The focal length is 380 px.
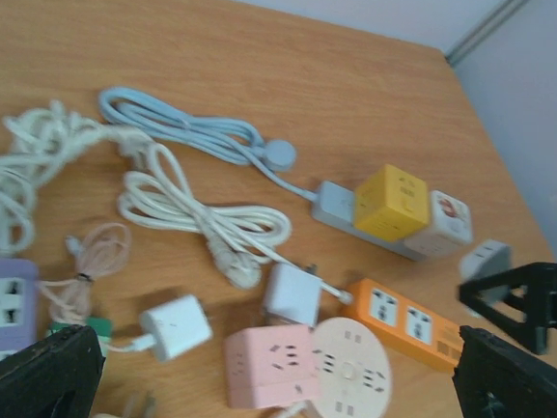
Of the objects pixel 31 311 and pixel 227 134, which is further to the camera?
pixel 227 134

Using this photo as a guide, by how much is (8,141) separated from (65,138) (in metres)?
0.062

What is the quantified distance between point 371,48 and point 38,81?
1.795 ft

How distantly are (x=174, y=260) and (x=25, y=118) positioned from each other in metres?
0.173

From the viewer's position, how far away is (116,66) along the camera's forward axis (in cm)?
42.0

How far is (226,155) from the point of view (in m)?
0.419

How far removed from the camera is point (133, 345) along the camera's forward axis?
0.282 m

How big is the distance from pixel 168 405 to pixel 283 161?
263 mm

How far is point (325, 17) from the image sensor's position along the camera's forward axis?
663 millimetres

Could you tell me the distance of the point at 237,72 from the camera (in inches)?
19.86

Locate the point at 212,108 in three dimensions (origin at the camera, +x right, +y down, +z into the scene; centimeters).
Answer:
(-7.9, -12.1, 45.7)

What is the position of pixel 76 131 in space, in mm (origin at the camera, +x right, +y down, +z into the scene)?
(-173, -66, 321)

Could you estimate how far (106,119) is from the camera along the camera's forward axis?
0.378 meters

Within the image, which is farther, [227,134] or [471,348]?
[227,134]

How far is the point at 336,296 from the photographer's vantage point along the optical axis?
16.10 inches

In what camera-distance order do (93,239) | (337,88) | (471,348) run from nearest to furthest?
(471,348), (93,239), (337,88)

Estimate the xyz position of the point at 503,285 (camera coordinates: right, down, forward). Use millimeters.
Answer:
(179, 61, 299)

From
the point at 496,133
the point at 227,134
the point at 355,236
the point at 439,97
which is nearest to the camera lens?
the point at 227,134

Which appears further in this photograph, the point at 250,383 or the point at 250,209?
the point at 250,209

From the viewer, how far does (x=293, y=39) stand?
0.596 m

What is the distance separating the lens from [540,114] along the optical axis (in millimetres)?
720

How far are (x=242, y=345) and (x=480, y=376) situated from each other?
0.239 m

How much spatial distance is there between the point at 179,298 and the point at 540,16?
2.706ft
